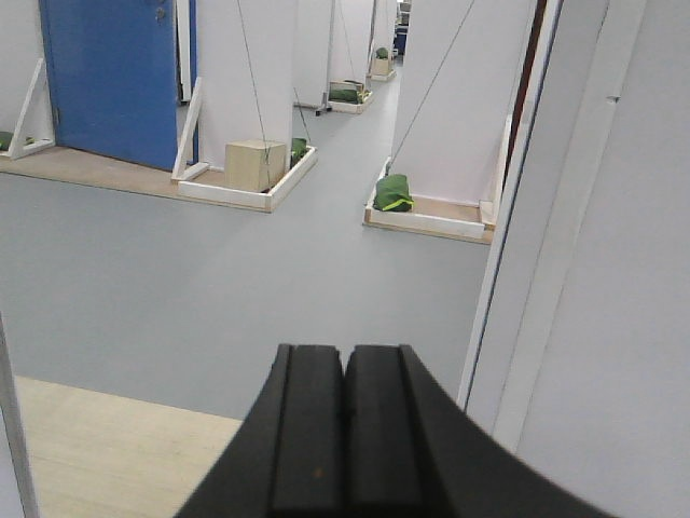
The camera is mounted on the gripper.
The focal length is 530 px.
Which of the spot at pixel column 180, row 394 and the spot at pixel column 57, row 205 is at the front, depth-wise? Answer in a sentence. The spot at pixel column 180, row 394 sits closer.
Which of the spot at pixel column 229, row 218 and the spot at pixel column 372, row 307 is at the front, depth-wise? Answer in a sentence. The spot at pixel column 372, row 307 sits closer.
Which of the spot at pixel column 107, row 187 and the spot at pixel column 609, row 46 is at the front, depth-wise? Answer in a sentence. The spot at pixel column 609, row 46 sits closer.
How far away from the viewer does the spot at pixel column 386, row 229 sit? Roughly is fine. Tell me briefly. About 2.9m from the camera.
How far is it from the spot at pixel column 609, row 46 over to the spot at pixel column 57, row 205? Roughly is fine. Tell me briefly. Around 2.9m, point to point.
